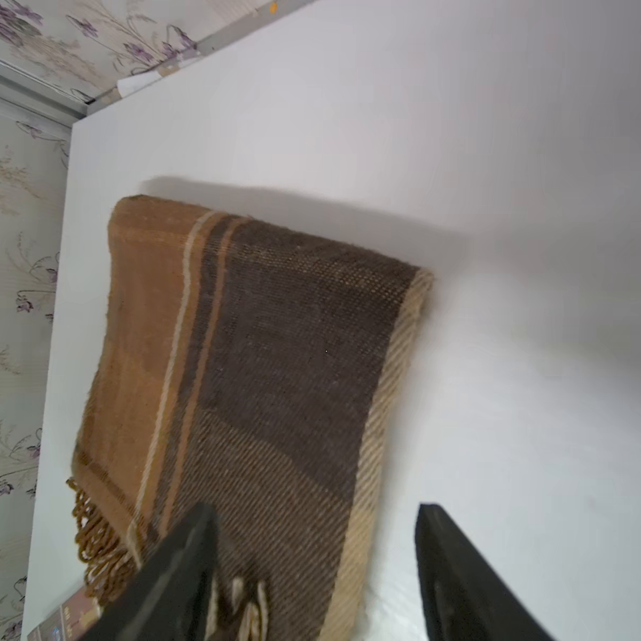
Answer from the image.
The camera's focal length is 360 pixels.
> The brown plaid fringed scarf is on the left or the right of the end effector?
Left, no doubt.
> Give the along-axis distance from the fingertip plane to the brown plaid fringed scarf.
Roughly 3.9 inches ahead of the tips.
